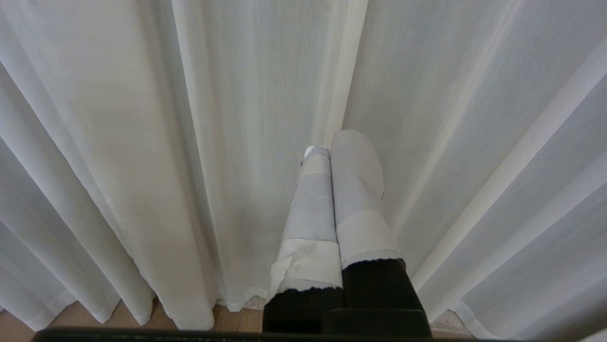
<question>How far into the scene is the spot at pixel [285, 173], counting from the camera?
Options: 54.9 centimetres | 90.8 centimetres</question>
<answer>90.8 centimetres</answer>
